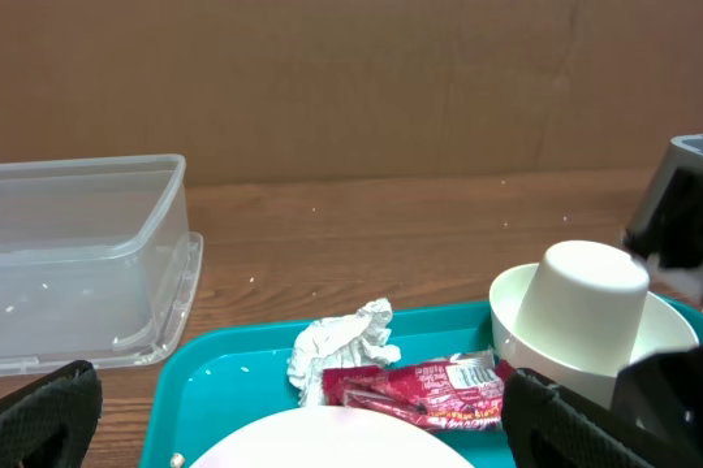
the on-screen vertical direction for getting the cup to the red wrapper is down
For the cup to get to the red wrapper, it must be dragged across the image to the left.
